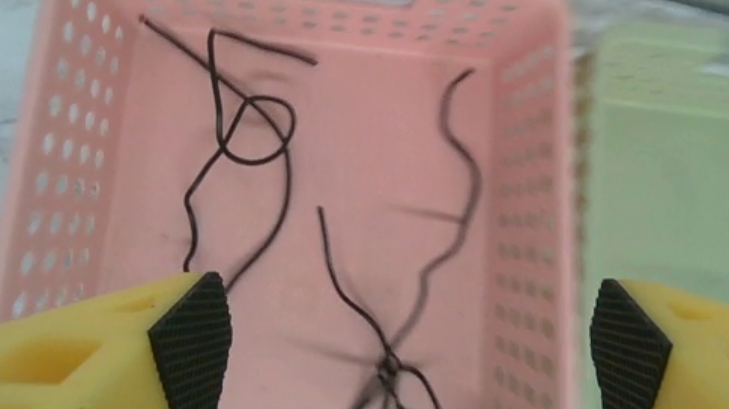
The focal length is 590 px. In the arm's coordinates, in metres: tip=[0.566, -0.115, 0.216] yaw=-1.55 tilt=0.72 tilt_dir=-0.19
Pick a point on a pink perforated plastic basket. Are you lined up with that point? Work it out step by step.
Pink perforated plastic basket: pixel (65, 113)
Where the gripper would land if lowered straight down: (340, 262)
Error right in the image ≈ -0.114 m
Error up in the image ≈ 0.058 m
Image right, in the arm's axes = (cos(yaw), sin(yaw)) = (cos(-1.55), sin(-1.55)) = (0.021, -1.000)
Image up, in the arm's axes = (-sin(yaw), cos(yaw)) = (1.000, 0.021)
Move = error right * image right + error up * image up = -0.114 * (0.021, -1.000) + 0.058 * (1.000, 0.021) = (0.056, 0.115) m
Target = tip + move = (0.566, -0.115) + (0.056, 0.115) = (0.622, 0.000) m
Distance to move = sqrt(0.056^2 + 0.115^2) = 0.128 m
Lined up (within 0.02 m)? 0.128 >= 0.02, so no
